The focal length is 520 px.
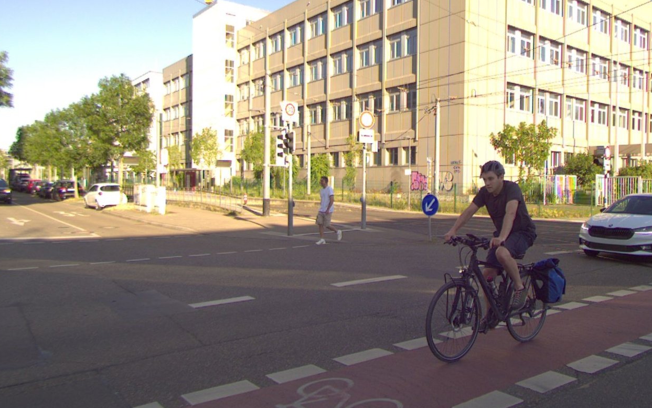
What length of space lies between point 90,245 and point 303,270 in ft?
23.9

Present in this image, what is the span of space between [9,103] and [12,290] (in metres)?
22.4

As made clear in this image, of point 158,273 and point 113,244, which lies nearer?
point 158,273

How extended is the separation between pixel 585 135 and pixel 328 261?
47914mm

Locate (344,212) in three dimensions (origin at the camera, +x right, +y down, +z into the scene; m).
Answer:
(1.05, 0.44, 27.96)

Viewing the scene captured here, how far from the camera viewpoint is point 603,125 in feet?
173

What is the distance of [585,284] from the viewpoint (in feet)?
27.0

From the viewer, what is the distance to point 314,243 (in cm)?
1408

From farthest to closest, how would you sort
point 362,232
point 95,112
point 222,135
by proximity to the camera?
point 222,135 → point 95,112 → point 362,232

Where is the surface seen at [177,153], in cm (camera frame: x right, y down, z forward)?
(-2039, -674, 7239)

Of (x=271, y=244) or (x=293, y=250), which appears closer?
(x=293, y=250)

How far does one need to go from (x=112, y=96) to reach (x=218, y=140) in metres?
42.0

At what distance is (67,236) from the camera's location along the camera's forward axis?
16.2 meters

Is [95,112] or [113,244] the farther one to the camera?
[95,112]

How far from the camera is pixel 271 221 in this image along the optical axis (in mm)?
21280

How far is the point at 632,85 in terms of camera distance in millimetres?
55990

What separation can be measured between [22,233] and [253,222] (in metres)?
7.70

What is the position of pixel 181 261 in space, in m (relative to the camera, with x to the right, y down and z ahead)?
(-3.01, 1.14, 11.05)

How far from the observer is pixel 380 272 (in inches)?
366

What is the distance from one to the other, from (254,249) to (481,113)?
32.2 metres

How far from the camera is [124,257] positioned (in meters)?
11.6

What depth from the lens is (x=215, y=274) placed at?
30.3ft

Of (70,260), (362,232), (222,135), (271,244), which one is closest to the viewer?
(70,260)
